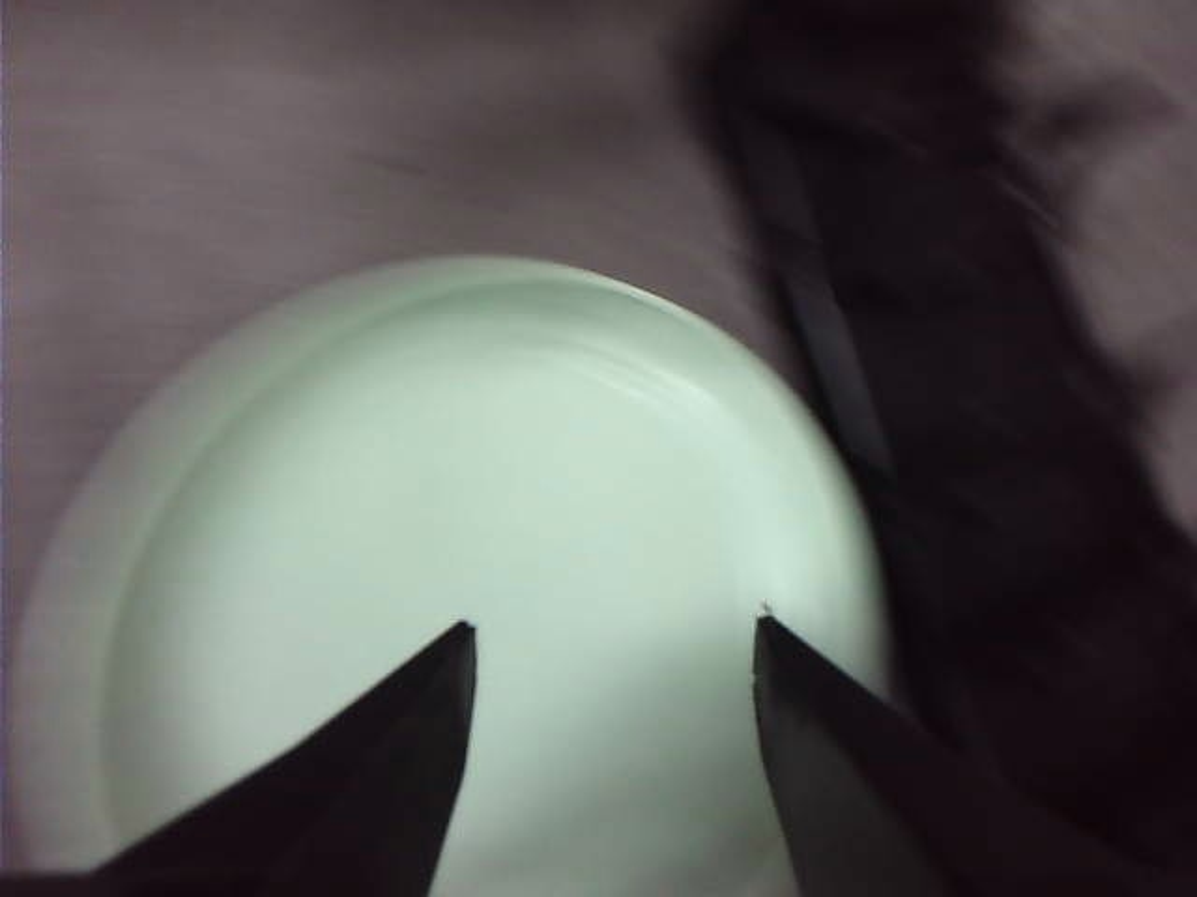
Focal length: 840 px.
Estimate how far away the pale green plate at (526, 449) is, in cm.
25.1
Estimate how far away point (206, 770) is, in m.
0.223
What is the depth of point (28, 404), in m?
0.234
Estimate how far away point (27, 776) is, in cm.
21.4
